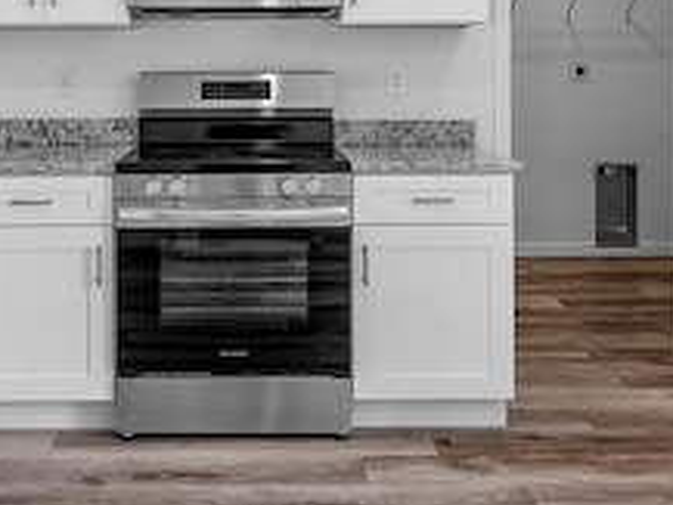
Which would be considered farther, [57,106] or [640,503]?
[57,106]

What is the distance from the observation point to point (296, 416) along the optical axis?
4027 mm

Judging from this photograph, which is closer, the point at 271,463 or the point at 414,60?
the point at 271,463

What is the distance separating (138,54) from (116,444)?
1491 mm

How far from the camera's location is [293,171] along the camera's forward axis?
3.96 meters

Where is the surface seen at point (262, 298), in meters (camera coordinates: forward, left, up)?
(3.98, 0.24, -0.15)

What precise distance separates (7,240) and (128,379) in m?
0.60

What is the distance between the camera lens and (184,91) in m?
4.57

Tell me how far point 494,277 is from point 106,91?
5.36 ft

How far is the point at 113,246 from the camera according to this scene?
4.01m

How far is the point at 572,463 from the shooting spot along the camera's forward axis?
3814 millimetres

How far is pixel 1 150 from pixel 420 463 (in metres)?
1.95

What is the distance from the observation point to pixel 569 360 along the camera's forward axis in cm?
516

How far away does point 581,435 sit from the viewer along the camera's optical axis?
4.10 m

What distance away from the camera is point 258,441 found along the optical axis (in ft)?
13.2

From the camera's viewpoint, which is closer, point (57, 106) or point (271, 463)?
point (271, 463)

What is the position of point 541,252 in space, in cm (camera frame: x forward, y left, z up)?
(808, -131, 1)

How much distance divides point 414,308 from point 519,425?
0.54 metres

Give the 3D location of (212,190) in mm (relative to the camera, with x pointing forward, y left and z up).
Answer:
(3938, 395, 198)

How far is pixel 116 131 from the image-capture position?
4648 mm

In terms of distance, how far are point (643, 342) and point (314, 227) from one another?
2113mm
